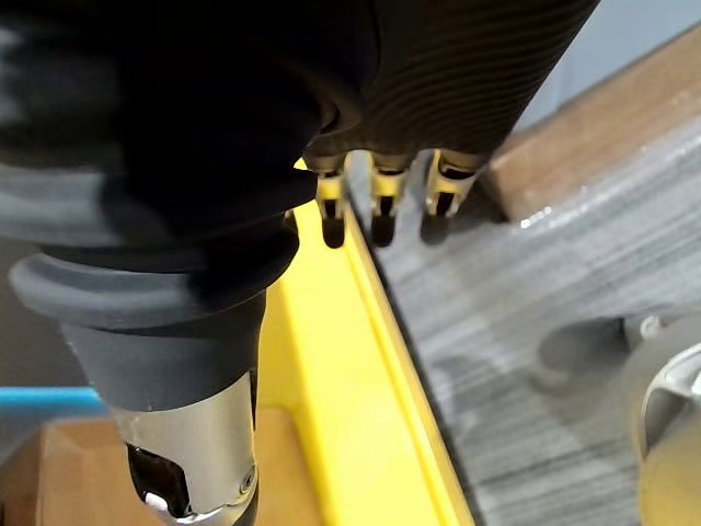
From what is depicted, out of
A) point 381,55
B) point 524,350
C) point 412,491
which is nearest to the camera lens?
point 381,55

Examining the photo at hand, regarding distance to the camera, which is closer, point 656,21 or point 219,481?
point 219,481

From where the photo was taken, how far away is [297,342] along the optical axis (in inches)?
20.25

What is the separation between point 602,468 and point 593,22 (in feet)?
1.764

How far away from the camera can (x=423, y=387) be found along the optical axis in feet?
1.969

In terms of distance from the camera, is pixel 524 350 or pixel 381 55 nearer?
pixel 381 55

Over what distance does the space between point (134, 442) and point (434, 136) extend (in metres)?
0.106

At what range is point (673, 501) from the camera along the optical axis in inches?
5.85

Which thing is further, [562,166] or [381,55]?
[562,166]

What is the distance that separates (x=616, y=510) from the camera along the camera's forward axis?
0.438 metres

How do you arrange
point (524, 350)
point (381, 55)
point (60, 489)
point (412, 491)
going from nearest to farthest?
point (381, 55) < point (60, 489) < point (412, 491) < point (524, 350)

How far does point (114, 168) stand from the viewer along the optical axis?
0.152 ft

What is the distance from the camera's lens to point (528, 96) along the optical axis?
82 millimetres

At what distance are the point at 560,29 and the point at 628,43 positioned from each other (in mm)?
424

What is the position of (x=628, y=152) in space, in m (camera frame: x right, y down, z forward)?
(0.435, -0.193, 0.504)

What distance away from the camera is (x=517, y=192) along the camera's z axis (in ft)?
1.719

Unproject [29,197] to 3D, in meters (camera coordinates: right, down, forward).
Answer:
(-0.044, -0.011, 0.045)

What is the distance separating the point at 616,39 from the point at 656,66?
103mm

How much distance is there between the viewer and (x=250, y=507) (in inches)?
3.76

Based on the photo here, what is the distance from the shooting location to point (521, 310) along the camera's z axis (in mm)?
545

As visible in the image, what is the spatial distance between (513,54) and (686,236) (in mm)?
592

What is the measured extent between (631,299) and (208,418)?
59.7cm

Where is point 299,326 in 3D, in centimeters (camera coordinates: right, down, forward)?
(-6.9, 7.4, 51.8)
